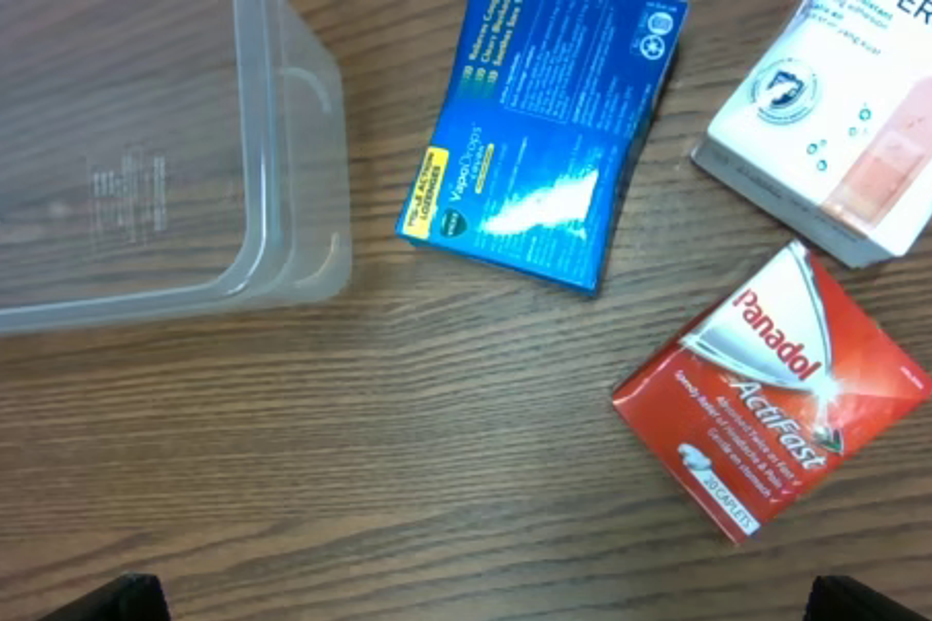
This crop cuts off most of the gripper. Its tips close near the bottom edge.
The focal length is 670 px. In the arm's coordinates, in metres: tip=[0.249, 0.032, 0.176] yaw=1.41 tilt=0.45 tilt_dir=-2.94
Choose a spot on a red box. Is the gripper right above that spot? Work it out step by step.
Red box: at (780, 381)
Spot straight below the gripper: (553, 445)
Gap right in the picture ≈ 0.082 m
Gap up in the picture ≈ 0.027 m
Picture right, in the arm's axes = (cos(yaw), sin(yaw)) = (cos(1.41), sin(1.41)) = (0.160, 0.987)
Picture up, in the arm's axes = (-sin(yaw), cos(yaw)) = (-0.987, 0.160)
Move = gap right · picture right + gap up · picture up = 0.082 · (0.160, 0.987) + 0.027 · (-0.987, 0.160) = (-0.014, 0.085) m
Goal = tip + move = (0.249, 0.032) + (-0.014, 0.085) = (0.235, 0.117) m
Distance to move = √((-0.014)² + 0.085²) = 0.086 m
Lined up (within 0.02 m)? 0.086 ≥ 0.02, so no
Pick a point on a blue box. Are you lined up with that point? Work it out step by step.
Blue box: at (560, 64)
Spot straight below the gripper: (553, 445)
Gap right in the picture ≈ 0.005 m
Gap up in the picture ≈ 0.145 m
Picture right, in the arm's axes = (cos(yaw), sin(yaw)) = (cos(1.41), sin(1.41)) = (0.160, 0.987)
Picture up, in the arm's axes = (-sin(yaw), cos(yaw)) = (-0.987, 0.160)
Move = gap right · picture right + gap up · picture up = 0.005 · (0.160, 0.987) + 0.145 · (-0.987, 0.160) = (-0.142, 0.028) m
Goal = tip + move = (0.249, 0.032) + (-0.142, 0.028) = (0.107, 0.060) m
Distance to move = √((-0.142)² + 0.028²) = 0.145 m
Lined up (within 0.02 m)? 0.145 ≥ 0.02, so no
